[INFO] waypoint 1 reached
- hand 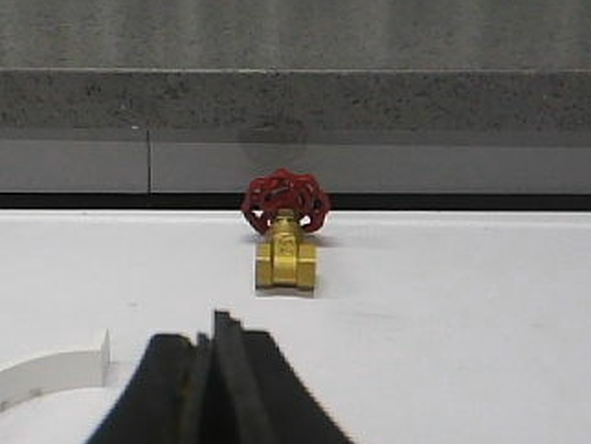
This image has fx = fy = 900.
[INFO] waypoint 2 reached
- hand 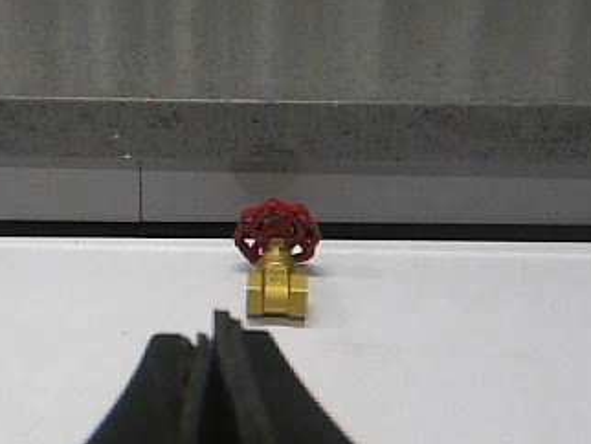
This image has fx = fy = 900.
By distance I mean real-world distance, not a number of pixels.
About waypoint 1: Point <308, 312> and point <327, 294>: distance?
22 millimetres.
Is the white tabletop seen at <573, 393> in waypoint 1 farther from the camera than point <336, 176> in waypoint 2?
No.
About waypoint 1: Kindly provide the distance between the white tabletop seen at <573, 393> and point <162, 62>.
298 millimetres.
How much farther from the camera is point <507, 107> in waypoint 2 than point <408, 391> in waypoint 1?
132 millimetres.
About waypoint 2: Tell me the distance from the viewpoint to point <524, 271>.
570 millimetres.
